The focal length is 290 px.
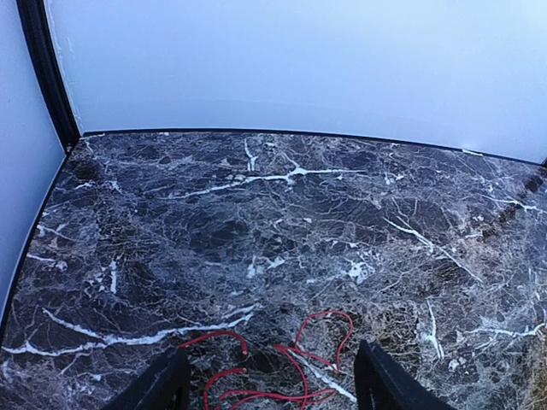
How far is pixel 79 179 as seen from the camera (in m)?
0.356

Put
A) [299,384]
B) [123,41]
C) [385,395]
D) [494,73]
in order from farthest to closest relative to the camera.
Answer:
[494,73]
[123,41]
[299,384]
[385,395]

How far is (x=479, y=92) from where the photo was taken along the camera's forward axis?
0.433 meters

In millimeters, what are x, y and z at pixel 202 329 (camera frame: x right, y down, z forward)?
(-61, 116, 256)

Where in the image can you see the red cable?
(297, 362)

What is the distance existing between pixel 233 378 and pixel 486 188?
20.58 inches

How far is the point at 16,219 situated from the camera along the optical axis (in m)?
0.301

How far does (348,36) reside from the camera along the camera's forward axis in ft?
1.199

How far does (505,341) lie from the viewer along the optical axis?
25.7 centimetres

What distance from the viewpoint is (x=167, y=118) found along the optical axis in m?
0.451

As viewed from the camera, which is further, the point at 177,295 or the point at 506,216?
the point at 506,216

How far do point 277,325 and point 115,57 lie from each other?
1.375 ft

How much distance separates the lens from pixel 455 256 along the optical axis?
0.337 m

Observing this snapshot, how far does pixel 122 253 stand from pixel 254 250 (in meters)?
0.148

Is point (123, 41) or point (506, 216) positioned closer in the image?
point (123, 41)

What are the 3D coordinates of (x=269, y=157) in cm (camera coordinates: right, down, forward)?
(0.5, -7.0, 41.8)

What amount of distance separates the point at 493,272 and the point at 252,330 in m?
0.343

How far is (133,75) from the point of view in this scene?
385mm
